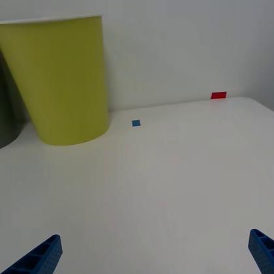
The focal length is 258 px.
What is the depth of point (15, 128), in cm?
59.7
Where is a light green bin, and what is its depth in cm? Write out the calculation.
Location: (64, 80)
Endpoints: (49, 20), (58, 145)
Size in pixels = √((58 − 49)² + (145 − 20)²) = 125 px
True size ≈ 23.3 cm
Distance from the camera = focal length × true size / size in pixels = 258 × 23.3 / 125 = 48.1 cm
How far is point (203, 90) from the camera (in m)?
0.693
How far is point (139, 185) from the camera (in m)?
0.398
